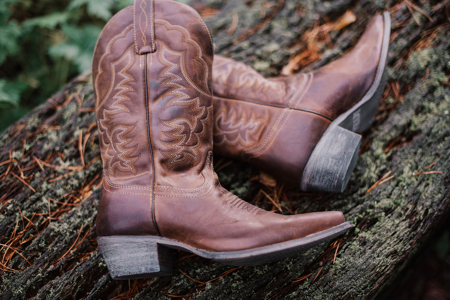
Does the boot sole near column 161, row 252 sit beyond the 100 mm mark from the camera? (Y/N) Answer: Y
Who's farther from the camera here, the brown leather boot shaft seam near column 147, row 133 or the point at column 368, row 68? Use a full sentence. Answer: Of the brown leather boot shaft seam near column 147, row 133 and the point at column 368, row 68, the camera is farther from the point at column 368, row 68.
For this image, determine the depth of the worn heel edge near column 134, row 257. Use a full sentence. Answer: The distance between the lens and the worn heel edge near column 134, row 257 is 355 mm.
How far is it from the worn heel edge near column 134, row 257 over to the brown leather boot shaft seam near column 147, row 133? Use a full sentence. Answer: The estimated distance from the brown leather boot shaft seam near column 147, row 133 to the worn heel edge near column 134, row 257 is 137 mm.
